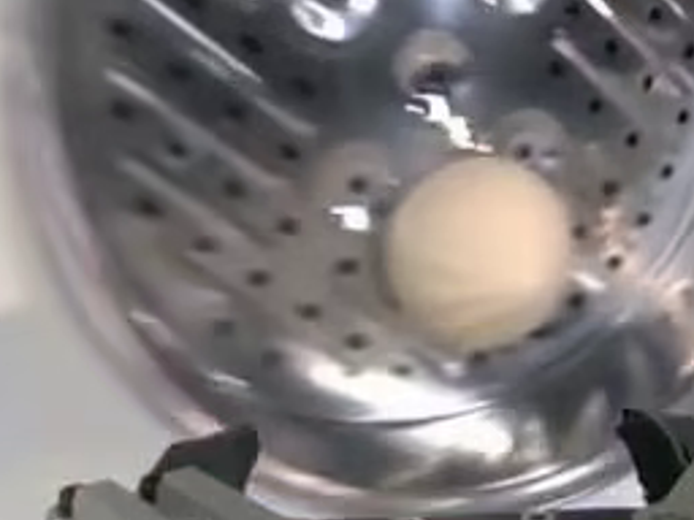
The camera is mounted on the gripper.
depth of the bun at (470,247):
32.1 centimetres
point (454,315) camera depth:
32.8 centimetres
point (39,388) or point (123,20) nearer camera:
Point (123,20)
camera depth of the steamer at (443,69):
34.2 centimetres
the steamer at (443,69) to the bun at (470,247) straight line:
7.3 centimetres
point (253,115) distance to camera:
32.7 centimetres
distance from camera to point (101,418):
50.8 centimetres
